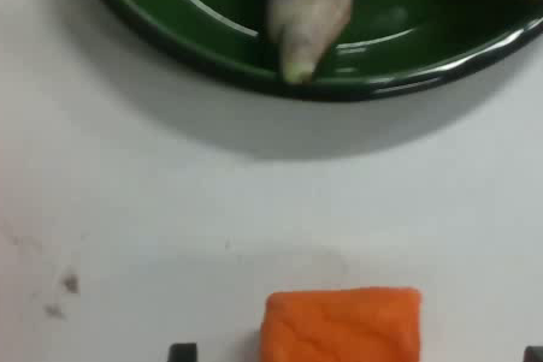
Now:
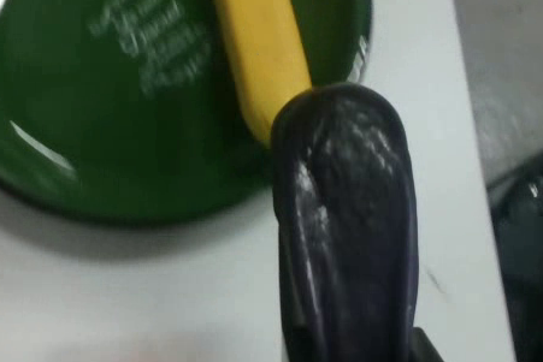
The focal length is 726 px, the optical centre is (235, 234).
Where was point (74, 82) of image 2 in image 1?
out of view
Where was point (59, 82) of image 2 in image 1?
out of view
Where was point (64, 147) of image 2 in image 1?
[224, 13]
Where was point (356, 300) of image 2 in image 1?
out of view
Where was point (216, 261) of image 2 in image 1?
[424, 157]
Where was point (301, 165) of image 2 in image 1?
out of view
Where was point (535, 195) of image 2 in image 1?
out of view
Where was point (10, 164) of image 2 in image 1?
[167, 21]
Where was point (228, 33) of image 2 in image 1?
out of view
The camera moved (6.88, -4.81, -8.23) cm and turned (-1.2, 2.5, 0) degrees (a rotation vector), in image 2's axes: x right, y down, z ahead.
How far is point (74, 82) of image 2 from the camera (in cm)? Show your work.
Match in image 1: out of view, so can't triangulate
Estimated depth ≈ 37.3 cm
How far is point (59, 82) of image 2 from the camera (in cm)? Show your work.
Match in image 1: out of view, so can't triangulate
Estimated depth ≈ 37.2 cm
